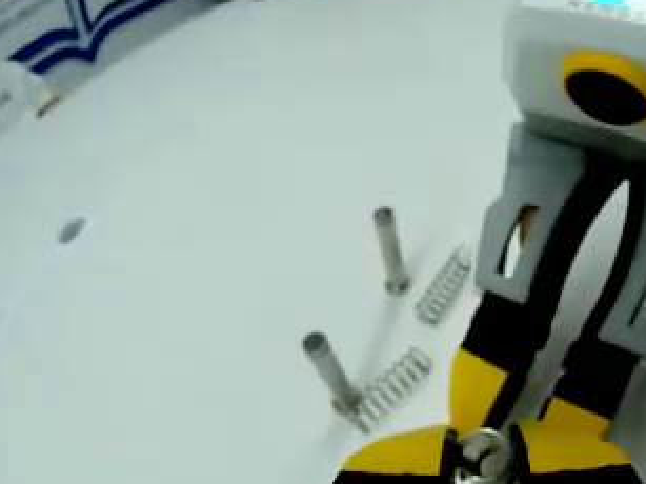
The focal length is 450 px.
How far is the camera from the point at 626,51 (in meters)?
0.071

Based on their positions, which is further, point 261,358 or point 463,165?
point 463,165

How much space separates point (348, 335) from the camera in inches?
10.17

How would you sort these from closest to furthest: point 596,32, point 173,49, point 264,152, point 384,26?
1. point 596,32
2. point 264,152
3. point 384,26
4. point 173,49

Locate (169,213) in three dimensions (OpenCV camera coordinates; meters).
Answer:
(-0.146, -0.024, 0.402)

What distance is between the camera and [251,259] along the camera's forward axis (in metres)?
0.327

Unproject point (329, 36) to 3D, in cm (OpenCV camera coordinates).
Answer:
(-0.6, -33.3, 68.5)

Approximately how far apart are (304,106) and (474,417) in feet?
1.386

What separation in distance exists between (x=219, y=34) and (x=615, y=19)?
0.950m

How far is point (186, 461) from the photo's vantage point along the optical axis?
0.734 feet

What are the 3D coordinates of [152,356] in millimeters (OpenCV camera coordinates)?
(-121, 76, 284)

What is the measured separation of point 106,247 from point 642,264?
0.415 meters

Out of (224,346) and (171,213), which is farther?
(171,213)

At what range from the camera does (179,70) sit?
74.4 cm

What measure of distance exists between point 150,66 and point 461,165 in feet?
2.472

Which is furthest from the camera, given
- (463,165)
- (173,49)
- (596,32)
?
(173,49)

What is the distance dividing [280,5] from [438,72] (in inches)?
25.95

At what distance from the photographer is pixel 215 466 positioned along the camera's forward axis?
21.8 centimetres

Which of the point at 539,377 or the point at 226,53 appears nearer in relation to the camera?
the point at 539,377

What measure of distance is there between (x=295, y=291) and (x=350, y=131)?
197 millimetres

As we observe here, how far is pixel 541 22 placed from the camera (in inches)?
3.28

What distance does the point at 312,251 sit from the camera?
316mm

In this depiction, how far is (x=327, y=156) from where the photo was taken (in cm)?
40.4
